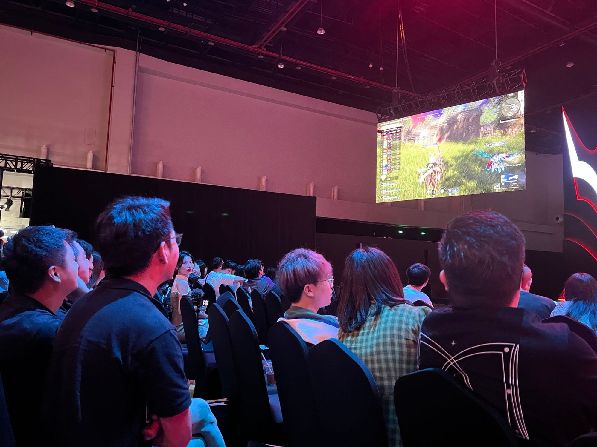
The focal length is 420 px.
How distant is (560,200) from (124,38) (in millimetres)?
14010

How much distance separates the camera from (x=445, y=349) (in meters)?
1.20

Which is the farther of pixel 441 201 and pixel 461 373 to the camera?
pixel 441 201

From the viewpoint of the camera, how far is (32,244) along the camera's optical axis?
60.3 inches

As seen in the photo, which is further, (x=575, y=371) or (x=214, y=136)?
(x=214, y=136)

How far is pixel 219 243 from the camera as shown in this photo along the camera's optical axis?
9.21 m

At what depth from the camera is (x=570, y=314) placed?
8.65 ft

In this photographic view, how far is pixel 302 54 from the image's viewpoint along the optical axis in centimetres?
888

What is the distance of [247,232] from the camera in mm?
9547

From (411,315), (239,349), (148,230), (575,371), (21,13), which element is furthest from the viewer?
(21,13)

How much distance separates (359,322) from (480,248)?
0.70 metres

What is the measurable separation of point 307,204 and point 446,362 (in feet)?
29.6

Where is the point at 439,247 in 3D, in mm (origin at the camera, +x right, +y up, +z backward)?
(440, -77, -1310)

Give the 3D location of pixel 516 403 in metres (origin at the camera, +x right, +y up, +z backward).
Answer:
(0.56, -0.46, -1.07)

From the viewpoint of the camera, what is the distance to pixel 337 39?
8.15m

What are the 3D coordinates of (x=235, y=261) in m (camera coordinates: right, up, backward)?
(-1.42, -0.86, -9.41)

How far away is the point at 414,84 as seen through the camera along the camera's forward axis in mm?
10070

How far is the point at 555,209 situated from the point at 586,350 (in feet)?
50.9

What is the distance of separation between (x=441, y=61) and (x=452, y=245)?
875cm

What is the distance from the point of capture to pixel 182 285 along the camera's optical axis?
4.09m

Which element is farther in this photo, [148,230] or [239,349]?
[239,349]

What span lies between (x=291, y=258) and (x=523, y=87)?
5.42 metres

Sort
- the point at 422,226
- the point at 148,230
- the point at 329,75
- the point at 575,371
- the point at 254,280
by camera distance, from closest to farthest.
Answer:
1. the point at 575,371
2. the point at 148,230
3. the point at 254,280
4. the point at 329,75
5. the point at 422,226
